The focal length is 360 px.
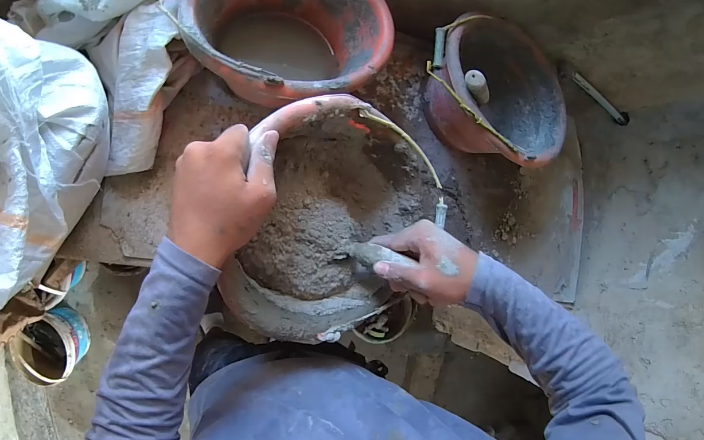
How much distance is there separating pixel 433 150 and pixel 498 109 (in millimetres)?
189

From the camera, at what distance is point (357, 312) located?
0.453m

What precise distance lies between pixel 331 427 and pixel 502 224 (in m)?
0.597

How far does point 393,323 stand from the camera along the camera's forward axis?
1.345 metres

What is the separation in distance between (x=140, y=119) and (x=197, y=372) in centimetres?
48.0

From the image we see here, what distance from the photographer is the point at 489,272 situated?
36.4 cm

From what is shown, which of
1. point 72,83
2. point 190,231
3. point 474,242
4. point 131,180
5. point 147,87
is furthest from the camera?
point 474,242

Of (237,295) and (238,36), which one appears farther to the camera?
(238,36)

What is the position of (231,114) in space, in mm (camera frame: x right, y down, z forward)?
(-197, -186, 565)

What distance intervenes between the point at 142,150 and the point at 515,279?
52.7 centimetres

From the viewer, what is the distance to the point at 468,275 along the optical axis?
0.367 meters

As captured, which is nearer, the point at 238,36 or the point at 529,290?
the point at 529,290

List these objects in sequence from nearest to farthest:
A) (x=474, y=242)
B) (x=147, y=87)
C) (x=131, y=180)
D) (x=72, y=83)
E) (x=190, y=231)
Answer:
(x=190, y=231) < (x=72, y=83) < (x=147, y=87) < (x=131, y=180) < (x=474, y=242)

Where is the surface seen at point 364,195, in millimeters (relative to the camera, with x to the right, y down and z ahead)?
(19, -36, 523)

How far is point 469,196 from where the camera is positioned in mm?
720

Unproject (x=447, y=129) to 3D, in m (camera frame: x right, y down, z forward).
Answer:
(0.183, -0.170, 0.634)

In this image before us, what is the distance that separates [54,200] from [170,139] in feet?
0.866

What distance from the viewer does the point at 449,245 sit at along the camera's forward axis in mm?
381

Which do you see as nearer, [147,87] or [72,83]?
[72,83]

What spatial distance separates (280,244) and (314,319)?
0.102 m

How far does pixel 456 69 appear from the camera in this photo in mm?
499

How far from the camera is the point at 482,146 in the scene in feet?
1.959

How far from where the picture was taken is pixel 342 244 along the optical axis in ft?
1.475
